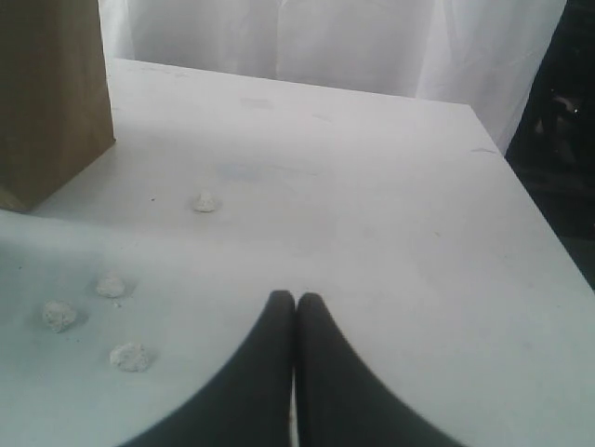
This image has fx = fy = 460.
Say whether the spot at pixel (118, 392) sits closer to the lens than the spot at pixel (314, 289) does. yep
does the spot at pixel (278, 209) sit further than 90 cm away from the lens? nope
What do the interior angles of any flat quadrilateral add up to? They add up to 360 degrees.
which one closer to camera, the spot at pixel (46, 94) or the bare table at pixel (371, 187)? the spot at pixel (46, 94)
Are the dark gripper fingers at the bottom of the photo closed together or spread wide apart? The gripper fingers are closed together, or very nearly so.
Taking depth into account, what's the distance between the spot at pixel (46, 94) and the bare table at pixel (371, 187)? 31.4 cm
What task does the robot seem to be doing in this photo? It seems to be working over a tabletop with small whitish lumps on it, perhaps to pick them up, though the exact task isn't clear.
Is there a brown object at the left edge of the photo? Yes, at the upper left.
